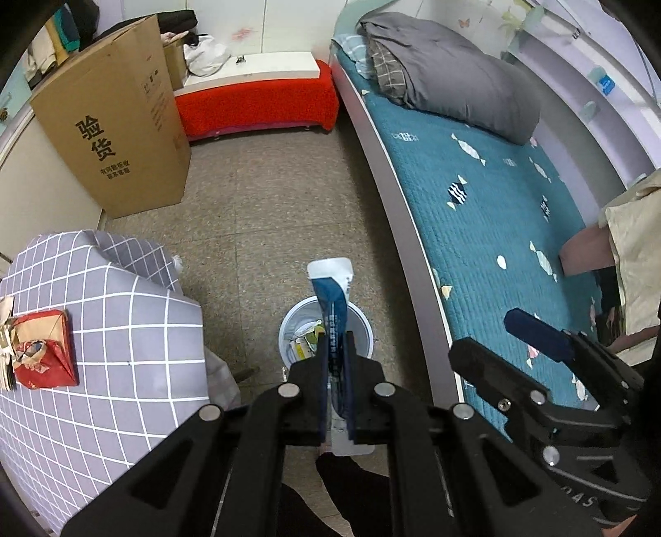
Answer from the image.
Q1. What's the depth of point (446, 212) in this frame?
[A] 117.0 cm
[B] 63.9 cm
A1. [B] 63.9 cm

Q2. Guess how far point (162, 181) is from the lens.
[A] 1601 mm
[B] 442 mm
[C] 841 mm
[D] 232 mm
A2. [C] 841 mm

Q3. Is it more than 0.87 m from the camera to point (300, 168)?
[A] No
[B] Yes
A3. [B] Yes

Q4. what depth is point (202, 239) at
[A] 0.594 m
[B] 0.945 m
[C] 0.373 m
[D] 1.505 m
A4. [B] 0.945 m

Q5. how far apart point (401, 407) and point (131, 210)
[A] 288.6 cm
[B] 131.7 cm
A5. [B] 131.7 cm

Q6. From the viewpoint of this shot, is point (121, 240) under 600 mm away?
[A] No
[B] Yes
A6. [B] Yes

